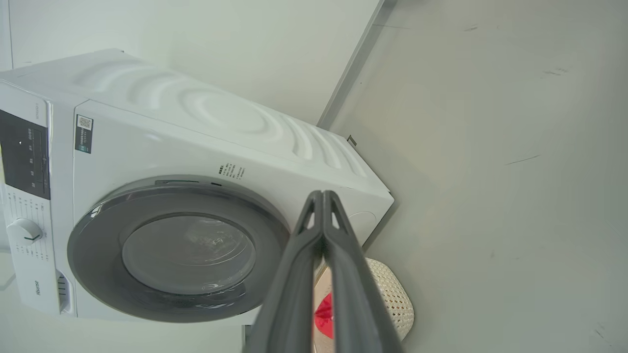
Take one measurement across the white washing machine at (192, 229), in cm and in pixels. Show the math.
Actual size: about 64.9 cm
Opposite edges: (189, 322), (198, 81)
Apparent size = sqrt((198 - 189)^2 + (322 - 81)^2) = 241 px
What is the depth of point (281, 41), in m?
0.91
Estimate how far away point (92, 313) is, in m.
0.60
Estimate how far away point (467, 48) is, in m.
0.64
